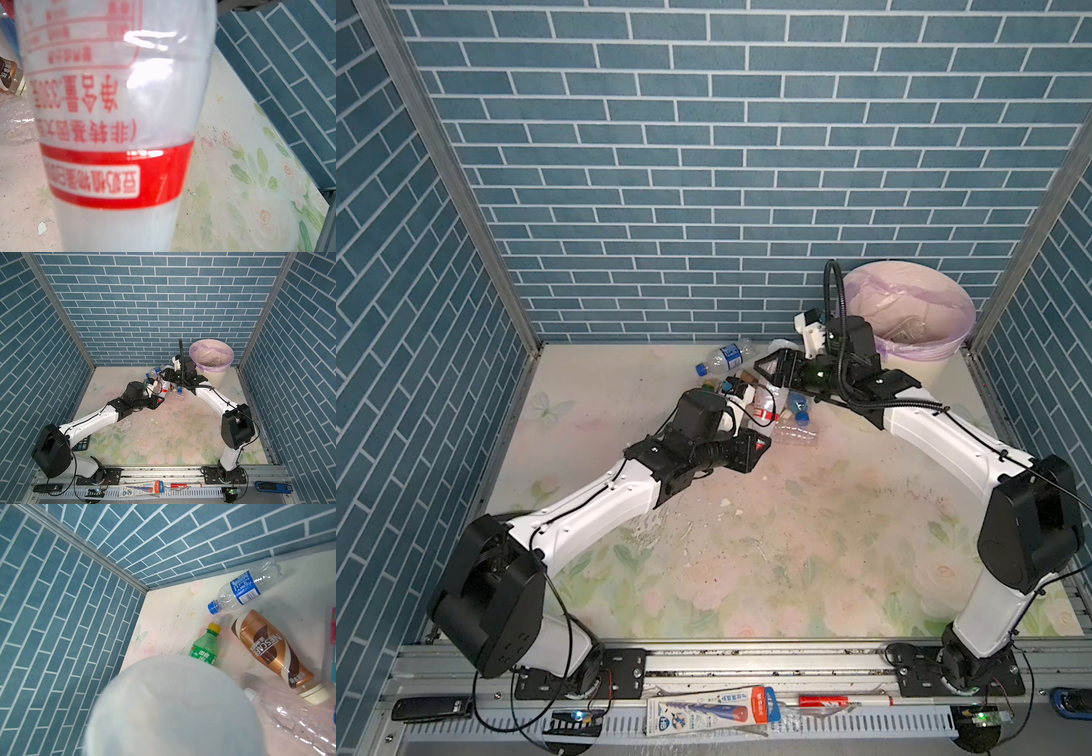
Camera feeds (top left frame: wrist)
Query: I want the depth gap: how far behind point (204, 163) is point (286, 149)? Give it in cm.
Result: 19.1 cm.
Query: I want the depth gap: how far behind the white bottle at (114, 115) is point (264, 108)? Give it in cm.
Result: 65.4 cm.
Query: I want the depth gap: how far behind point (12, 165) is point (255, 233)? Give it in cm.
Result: 20.4 cm.
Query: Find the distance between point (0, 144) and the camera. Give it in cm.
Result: 22.8 cm.
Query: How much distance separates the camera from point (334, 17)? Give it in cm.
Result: 55.4 cm.
